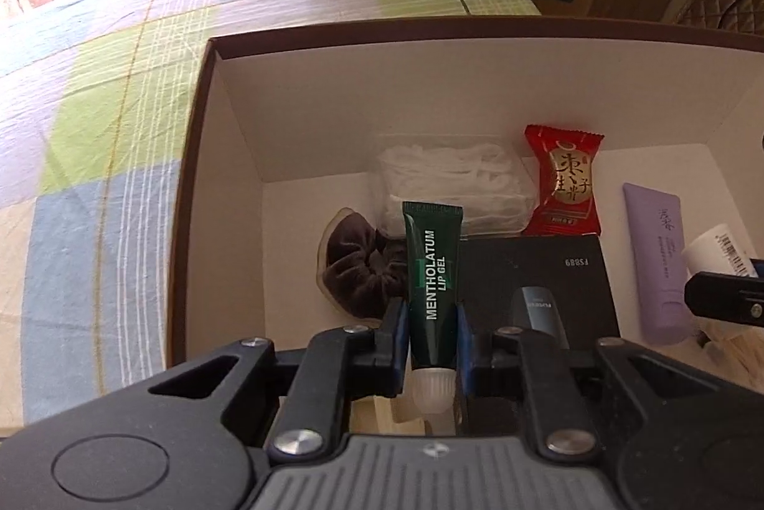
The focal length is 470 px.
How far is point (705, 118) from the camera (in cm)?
29.3
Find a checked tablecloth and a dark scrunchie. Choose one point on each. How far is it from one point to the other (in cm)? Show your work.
Checked tablecloth: pixel (71, 149), depth: about 26.9 cm
Dark scrunchie: pixel (355, 274), depth: about 21.3 cm
Offset in the image plane: about 24.6 cm
Depth offset = 26.9 - 21.3 = 5.6 cm
Total distance = sqrt(offset in the image plane^2 + depth offset^2) = sqrt(24.6^2 + 5.6^2) = 25.2 cm
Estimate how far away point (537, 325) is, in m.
0.198
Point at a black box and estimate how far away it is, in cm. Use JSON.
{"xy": [545, 280], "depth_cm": 21.1}
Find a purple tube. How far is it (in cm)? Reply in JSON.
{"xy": [657, 261], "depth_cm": 25.0}
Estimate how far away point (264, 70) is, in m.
0.195
